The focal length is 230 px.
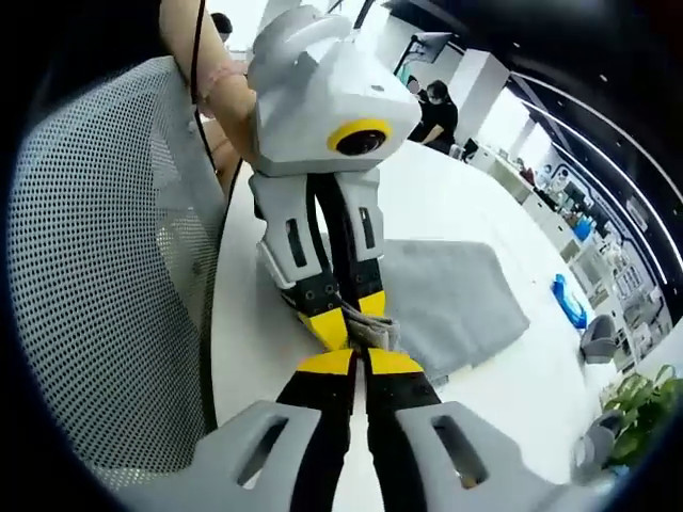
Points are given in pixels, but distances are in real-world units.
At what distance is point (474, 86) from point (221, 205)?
4.611 meters

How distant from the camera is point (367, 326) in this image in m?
0.130

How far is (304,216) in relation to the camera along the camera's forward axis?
125 millimetres

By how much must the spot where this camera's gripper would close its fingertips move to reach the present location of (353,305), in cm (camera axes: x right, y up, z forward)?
(-1.1, 1.8, 1.7)

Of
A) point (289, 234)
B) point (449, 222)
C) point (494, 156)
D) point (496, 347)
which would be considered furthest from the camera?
point (494, 156)

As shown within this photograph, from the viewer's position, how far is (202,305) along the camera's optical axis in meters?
0.164

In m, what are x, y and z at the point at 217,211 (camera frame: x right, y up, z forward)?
(-0.156, 0.042, 0.221)

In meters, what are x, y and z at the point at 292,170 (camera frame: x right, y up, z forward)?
(-0.032, 0.041, 0.109)

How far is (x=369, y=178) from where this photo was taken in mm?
145

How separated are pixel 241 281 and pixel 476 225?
47.4 centimetres

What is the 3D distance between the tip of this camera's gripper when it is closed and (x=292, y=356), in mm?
74

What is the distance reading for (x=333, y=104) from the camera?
0.216 feet

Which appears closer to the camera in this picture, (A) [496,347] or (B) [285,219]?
(B) [285,219]

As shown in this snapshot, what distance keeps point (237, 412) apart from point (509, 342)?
13.04 inches

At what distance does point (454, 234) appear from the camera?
1.263 ft

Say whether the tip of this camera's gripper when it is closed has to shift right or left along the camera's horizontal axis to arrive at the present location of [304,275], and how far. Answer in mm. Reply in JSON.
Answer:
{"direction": "left", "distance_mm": 39}

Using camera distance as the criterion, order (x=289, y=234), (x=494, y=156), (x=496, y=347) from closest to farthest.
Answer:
(x=289, y=234), (x=496, y=347), (x=494, y=156)

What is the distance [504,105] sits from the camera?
3483 mm

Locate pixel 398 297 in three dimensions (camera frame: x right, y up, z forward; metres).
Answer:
(0.048, -0.053, 0.236)

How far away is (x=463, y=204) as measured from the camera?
0.517 meters

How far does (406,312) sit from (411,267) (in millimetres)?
70

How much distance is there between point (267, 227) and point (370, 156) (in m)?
0.067

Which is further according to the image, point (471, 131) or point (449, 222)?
point (471, 131)

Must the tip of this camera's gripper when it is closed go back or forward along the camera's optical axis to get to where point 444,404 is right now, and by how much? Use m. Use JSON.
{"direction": "back", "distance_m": 0.074}

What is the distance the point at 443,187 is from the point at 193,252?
56.2 centimetres

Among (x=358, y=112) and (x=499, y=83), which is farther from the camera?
(x=499, y=83)

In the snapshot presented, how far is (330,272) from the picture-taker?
13.2cm
